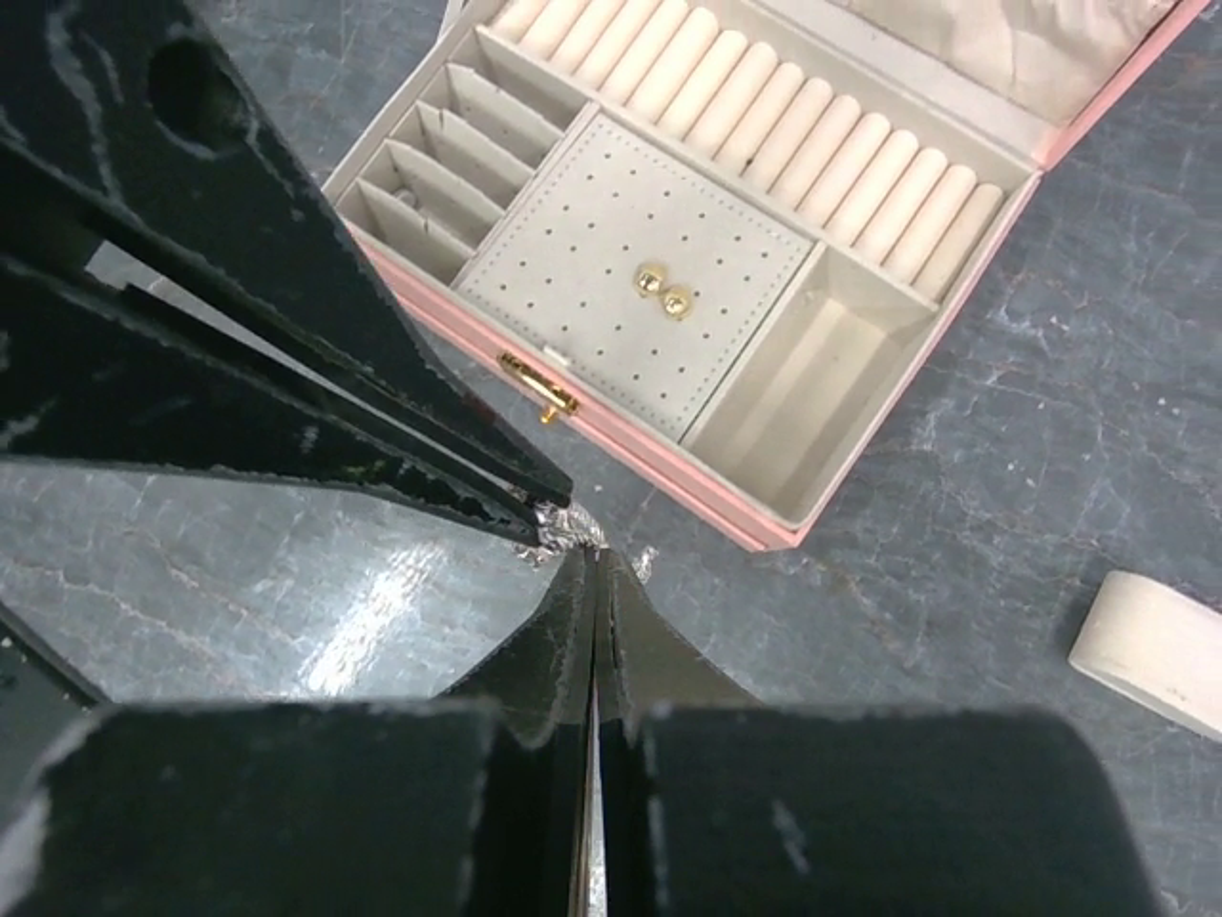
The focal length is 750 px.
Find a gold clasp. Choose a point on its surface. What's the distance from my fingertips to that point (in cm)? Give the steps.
Where the fingertips would meet: at (598, 565), depth ≈ 14.9 cm
Gold clasp: at (562, 402), depth ≈ 28.4 cm
Forward = object depth − fingertip depth = 28.4 − 14.9 = 13.5 cm
Right of the fingertips ≈ -1.5 cm
Down from the fingertips ≈ -4.3 cm
Straight-line distance = √(forward² + right² + down²) = √(13.5² + (-1.5)² + (-4.3)²) = 14.2 cm
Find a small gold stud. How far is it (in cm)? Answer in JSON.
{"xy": [652, 276], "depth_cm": 28.4}
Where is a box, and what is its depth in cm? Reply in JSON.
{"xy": [707, 220], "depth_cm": 28.9}
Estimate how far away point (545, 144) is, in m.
0.301
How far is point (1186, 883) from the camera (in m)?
0.314
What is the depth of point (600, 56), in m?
0.309
